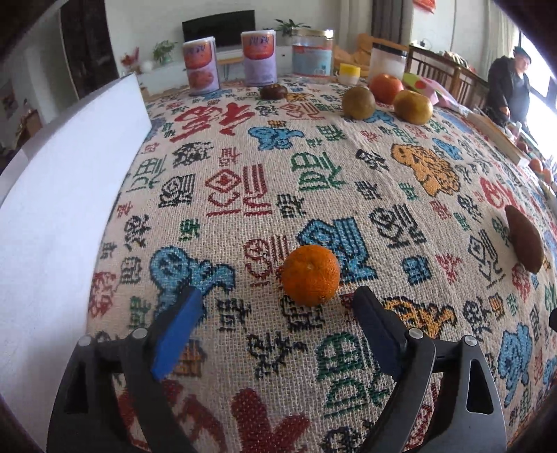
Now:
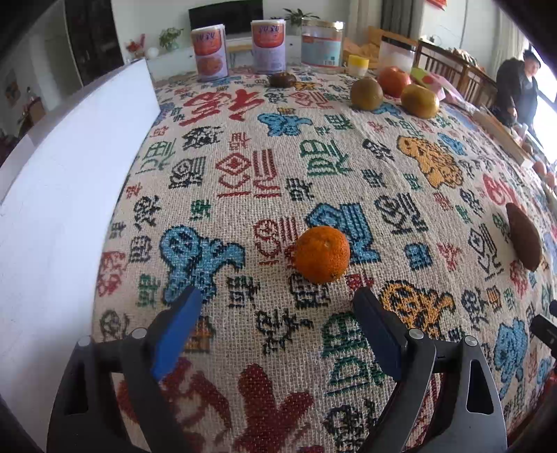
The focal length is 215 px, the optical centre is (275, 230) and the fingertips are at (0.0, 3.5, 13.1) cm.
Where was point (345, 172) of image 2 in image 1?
[338, 185]
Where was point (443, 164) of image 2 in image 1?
[439, 170]
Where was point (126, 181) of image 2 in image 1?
[117, 199]
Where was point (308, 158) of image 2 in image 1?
[300, 172]
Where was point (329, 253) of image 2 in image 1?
[312, 275]
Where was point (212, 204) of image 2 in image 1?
[202, 223]
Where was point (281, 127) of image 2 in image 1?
[272, 140]
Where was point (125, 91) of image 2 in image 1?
[117, 105]
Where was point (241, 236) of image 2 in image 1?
[231, 257]
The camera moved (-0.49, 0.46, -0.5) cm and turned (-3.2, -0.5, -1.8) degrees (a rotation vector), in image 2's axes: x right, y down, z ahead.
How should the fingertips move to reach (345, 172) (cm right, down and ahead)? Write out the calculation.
Match in image 1: (338, 185)
Lens distortion: small
Without the rotation = (338, 185) rotated by (3.2, 0.5, 1.8) degrees = (342, 174)
Shift in x = 342 − 345 = -3 px, too small to triangulate
Depth ≈ 17.2 cm
Right of the camera ≈ 5.9 cm
Down from the camera ≈ -5.0 cm
From the fingertips = (right, down, depth) − fingertips = (5.9, -5.0, 17.2) − (0.0, 3.5, 13.1) = (5.9, -8.5, 4.1) cm
Between the fingers? no
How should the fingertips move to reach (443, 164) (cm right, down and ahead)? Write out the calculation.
Match in image 1: (439, 170)
Lens distortion: too large to triangulate
Depth ≈ 18.6 cm
Right of the camera ≈ 19.6 cm
Down from the camera ≈ -7.7 cm
From the fingertips = (right, down, depth) − fingertips = (19.6, -7.7, 18.6) − (0.0, 3.5, 13.1) = (19.6, -11.2, 5.5) cm
Between the fingers? no
